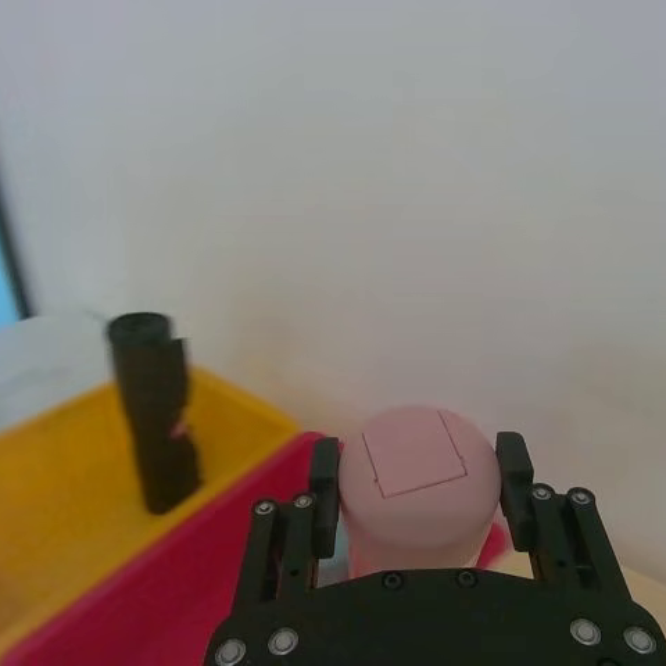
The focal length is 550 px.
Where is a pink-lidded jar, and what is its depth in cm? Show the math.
Location: (418, 471)
Opposite edges: (341, 495), (498, 480)
Size in pixels = sqrt((498 - 341)^2 + (495 - 480)^2) = 158 px
Actual size: about 4.4 cm
Depth = focal length * actual size / size in pixels = 550 * 4.4 / 158 = 15.3 cm
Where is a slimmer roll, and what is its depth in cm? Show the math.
Location: (147, 354)
Opposite edges: (127, 416), (184, 405)
Size in pixels = sqrt((184 - 127)^2 + (416 - 405)^2) = 58 px
Actual size: about 3.1 cm
Depth = focal length * actual size / size in pixels = 550 * 3.1 / 58 = 29.4 cm
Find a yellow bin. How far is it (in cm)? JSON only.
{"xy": [49, 516], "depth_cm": 37.0}
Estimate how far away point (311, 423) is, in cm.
46.1
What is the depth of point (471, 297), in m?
0.33
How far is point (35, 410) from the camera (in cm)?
46.3
